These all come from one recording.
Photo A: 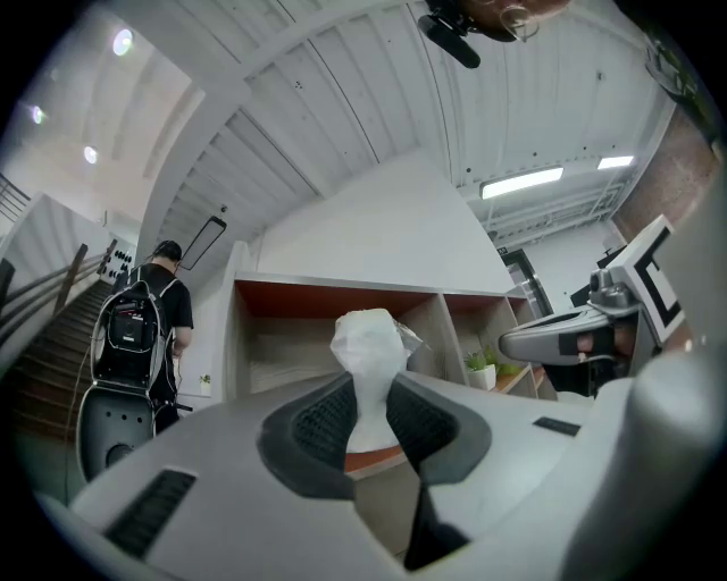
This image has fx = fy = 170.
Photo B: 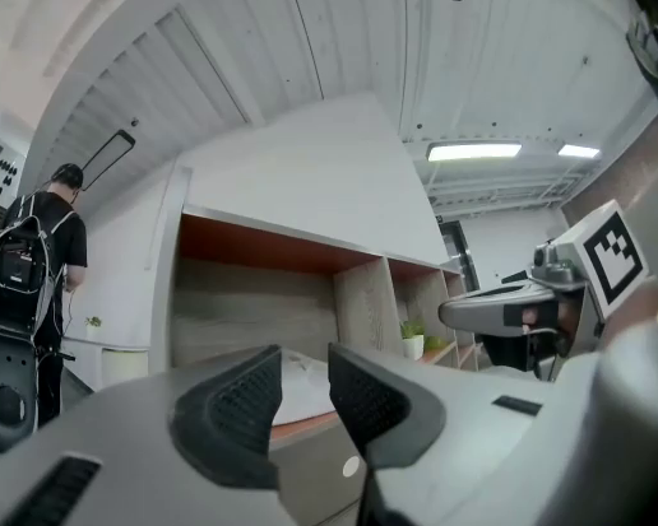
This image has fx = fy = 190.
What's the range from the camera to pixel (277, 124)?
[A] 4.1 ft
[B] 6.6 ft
[A] 4.1 ft
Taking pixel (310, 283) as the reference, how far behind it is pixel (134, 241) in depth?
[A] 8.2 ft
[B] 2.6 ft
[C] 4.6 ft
[B] 2.6 ft
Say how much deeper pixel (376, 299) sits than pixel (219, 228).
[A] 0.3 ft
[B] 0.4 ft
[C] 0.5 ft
[C] 0.5 ft
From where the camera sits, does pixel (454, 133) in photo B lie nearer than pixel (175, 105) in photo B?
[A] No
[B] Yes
[A] No
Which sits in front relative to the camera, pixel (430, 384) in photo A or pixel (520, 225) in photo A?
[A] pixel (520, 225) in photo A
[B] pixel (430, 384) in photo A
[B] pixel (430, 384) in photo A
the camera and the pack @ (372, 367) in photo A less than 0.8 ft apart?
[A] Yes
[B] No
[A] Yes
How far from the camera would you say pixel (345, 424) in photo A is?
0.3 ft
